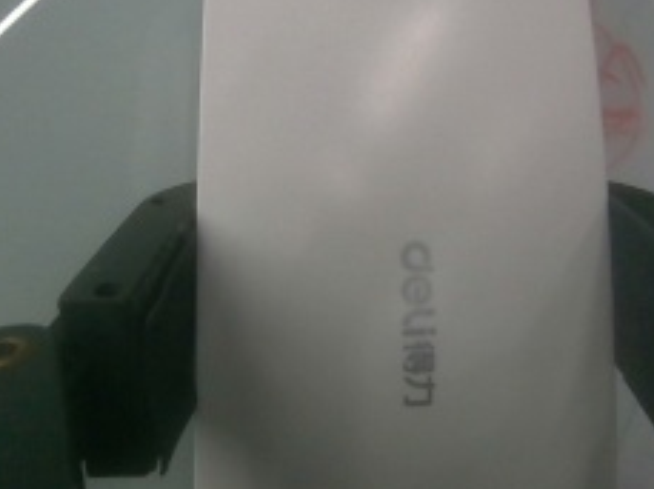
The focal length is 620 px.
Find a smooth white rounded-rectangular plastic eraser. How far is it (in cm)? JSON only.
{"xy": [404, 341], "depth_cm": 7.7}
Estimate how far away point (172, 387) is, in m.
0.074
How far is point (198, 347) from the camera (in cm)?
8.1
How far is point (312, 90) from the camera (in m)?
0.087
